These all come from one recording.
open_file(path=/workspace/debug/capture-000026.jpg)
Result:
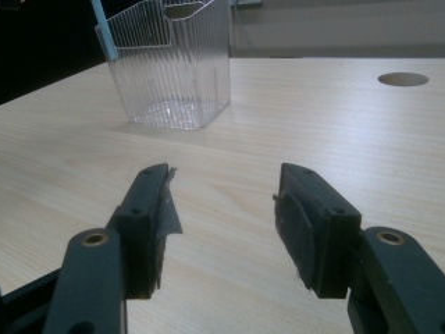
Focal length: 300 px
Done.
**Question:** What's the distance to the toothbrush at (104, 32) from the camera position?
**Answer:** The toothbrush at (104, 32) sits about 28.7 cm away.

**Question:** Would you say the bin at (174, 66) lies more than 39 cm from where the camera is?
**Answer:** no

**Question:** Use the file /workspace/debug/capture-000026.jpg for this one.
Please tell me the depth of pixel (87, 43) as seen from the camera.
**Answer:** I'd say 72.3 cm.

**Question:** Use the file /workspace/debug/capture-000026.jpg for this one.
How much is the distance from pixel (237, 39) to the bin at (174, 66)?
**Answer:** I get 158.7 cm.

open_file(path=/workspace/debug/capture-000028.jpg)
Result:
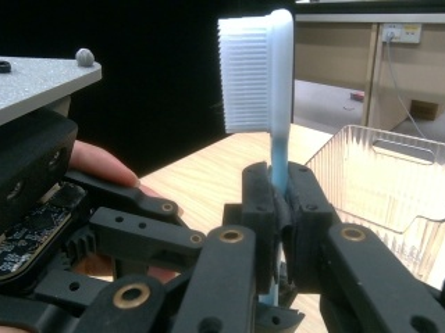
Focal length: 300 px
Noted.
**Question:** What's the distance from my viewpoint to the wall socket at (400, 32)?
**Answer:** It's about 134.9 cm away.

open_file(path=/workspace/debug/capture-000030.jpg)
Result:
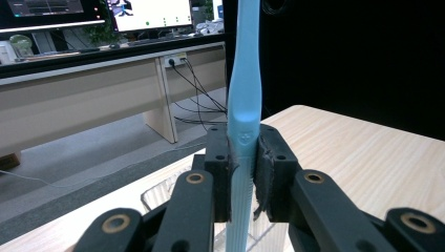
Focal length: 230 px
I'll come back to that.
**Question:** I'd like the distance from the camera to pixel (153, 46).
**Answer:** 101.0 cm.

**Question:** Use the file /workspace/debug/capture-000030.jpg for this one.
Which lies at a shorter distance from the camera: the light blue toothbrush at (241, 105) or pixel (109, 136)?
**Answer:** the light blue toothbrush at (241, 105)

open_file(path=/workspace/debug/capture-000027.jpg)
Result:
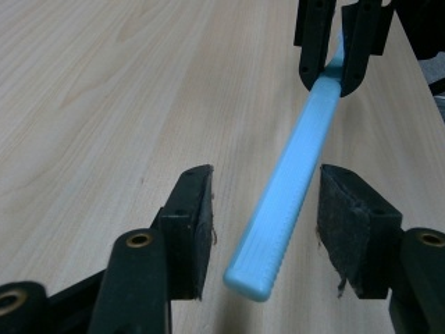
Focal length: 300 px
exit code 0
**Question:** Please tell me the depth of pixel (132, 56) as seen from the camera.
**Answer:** Pixel (132, 56) sits about 24.3 cm away.

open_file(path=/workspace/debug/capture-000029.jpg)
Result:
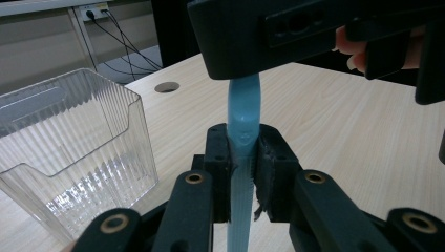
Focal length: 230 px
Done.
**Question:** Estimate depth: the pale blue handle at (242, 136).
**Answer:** I'd estimate 8.8 cm.

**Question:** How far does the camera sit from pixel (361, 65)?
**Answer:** I'd say 13.6 cm.

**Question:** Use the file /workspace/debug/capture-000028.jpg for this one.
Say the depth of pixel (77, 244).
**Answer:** Somewhere near 12.7 cm.

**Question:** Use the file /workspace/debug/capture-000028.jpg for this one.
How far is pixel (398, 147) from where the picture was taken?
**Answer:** Estimated at 26.1 cm.

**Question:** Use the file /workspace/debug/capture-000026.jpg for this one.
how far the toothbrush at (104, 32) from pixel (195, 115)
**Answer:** Around 12.0 cm, point to point.

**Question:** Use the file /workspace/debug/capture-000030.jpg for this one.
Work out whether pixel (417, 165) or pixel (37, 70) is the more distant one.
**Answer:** I'd go with pixel (37, 70).

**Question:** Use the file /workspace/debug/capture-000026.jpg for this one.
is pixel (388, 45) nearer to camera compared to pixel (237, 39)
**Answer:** yes

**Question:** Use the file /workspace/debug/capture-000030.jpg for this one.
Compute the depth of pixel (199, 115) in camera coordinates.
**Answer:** Depth: 200.6 cm.

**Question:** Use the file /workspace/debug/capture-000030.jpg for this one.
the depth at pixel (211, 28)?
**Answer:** 194.9 cm from the camera.

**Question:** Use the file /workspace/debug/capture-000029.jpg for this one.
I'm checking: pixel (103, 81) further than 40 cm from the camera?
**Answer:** no

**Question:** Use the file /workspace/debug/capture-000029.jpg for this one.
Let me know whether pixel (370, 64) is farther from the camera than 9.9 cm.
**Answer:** yes

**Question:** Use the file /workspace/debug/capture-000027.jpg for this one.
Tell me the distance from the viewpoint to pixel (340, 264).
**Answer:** It's 8.2 cm away.

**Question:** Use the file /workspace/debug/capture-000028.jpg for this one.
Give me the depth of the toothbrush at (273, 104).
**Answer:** Roughly 8.2 cm.

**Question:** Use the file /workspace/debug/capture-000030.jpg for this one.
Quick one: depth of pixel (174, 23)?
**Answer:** It's roughly 185.5 cm from the lens.

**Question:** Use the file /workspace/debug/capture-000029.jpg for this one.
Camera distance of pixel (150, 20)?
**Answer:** Somewhere near 163.4 cm.

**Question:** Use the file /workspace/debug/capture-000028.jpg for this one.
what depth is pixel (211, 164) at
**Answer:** Around 48.6 cm.

